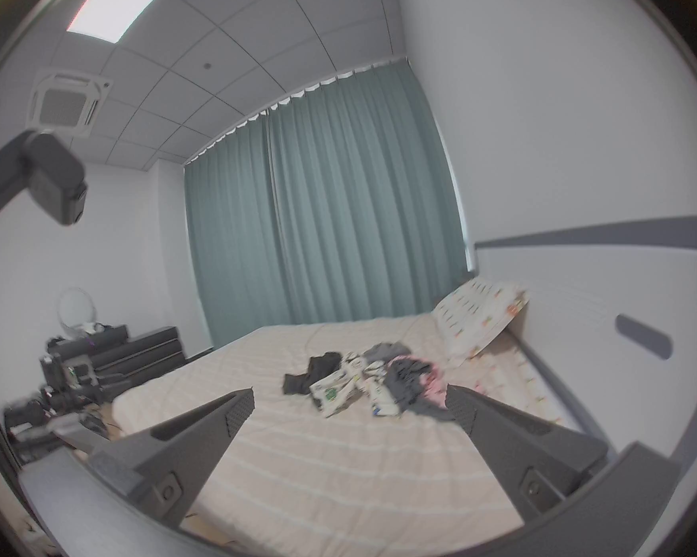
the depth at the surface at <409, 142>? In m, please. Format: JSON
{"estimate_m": 1.61}
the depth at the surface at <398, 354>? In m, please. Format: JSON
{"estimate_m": 0.73}
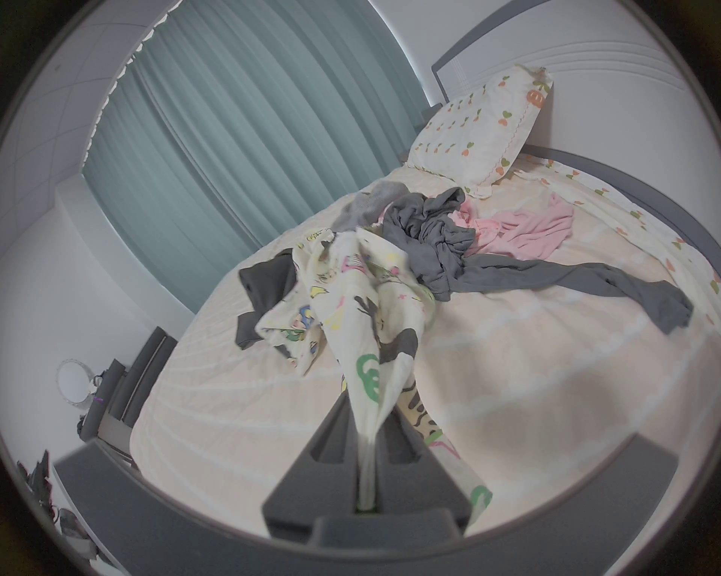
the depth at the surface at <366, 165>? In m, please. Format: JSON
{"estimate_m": 1.23}
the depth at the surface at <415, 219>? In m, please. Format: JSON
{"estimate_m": 0.29}
